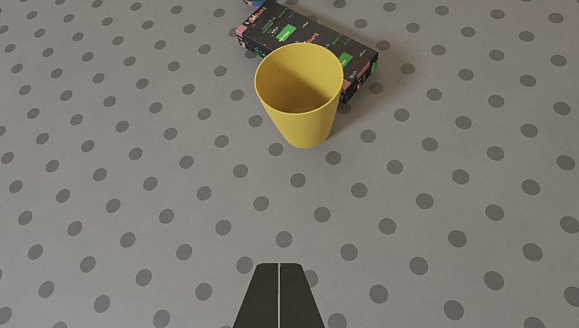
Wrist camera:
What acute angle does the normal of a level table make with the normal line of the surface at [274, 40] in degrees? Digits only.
0
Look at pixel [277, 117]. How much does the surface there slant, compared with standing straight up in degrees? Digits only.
8
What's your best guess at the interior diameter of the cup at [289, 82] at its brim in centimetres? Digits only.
8
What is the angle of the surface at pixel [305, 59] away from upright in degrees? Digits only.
8
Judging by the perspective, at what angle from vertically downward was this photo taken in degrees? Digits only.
27
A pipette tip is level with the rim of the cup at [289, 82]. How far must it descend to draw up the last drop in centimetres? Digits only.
9
